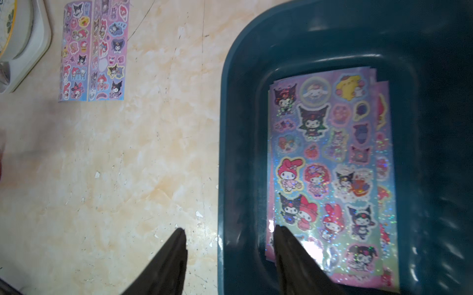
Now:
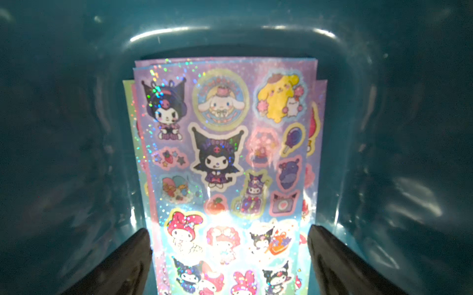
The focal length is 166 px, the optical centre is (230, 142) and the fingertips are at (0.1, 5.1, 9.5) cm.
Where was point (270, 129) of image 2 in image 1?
[345, 104]
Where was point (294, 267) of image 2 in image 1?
[376, 214]
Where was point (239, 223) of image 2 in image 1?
[328, 163]
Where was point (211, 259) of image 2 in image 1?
[307, 192]
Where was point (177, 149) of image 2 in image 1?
[289, 119]
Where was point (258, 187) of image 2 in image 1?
[339, 139]
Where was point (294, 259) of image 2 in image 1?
[375, 206]
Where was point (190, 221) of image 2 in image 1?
[294, 164]
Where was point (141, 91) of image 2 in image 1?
[273, 93]
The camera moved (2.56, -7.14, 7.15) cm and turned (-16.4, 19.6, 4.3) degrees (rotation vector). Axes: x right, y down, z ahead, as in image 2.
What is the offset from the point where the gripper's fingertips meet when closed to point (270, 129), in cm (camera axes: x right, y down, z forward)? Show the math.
Same point in image 1: (345, 104)
Lens distortion: small
Without the rotation = (345, 104) rotated by (16.4, -19.6, -4.3) degrees = (278, 53)
Shift in y = 53 − 129 = -76 px
Pixels from centre = 53 − 142 = -89 px
Depth = (focal length × move down − pixels from centre × move ahead) / shift = (166 × (-7.14) − (-89) × 7.15) / (-76) = (-1185.24 − (-636.35)) / (-76) = -548.89 / (-76) = 7.2 cm
Right of the camera = (x − centre x) × depth / focal length = (270 − 230) × 7.2 / 166 = 1.7 cm
Down from the camera = (y − centre y) × depth / focal length = (129 − 142) × 7.2 / 166 = -0.6 cm
Offset = (right, down, depth) − fingertips = (1.7, -0.6, 7.2) − (0.1, 5.1, 9.5) = (1.6, -5.7, -2.3) cm
Would the fingertips close on that exact spot? no
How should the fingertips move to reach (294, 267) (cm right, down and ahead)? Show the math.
Same point in image 1: (376, 214)
Lens distortion: small
Without the rotation = (376, 214) rotated by (16.4, -19.6, -4.3) degrees = (293, 148)
Shift in y = 148 − 267 = -119 px
Pixels from centre = 148 − 142 = 6 px
Depth = (focal length × move down − pixels from centre × move ahead) / shift = (166 × (-7.14) − 6 × 7.15) / (-119) = (-1185.24 − 42.9) / (-119) = -1228.14 / (-119) = 10.3 cm
Right of the camera ≈ 4.0 cm
Down from the camera ≈ 7.3 cm
Offset = (right, down, depth) − fingertips = (4.0, 7.3, 10.3) − (0.1, 5.1, 9.5) = (3.9, 2.2, 0.8) cm
Would the fingertips close on that exact spot? no
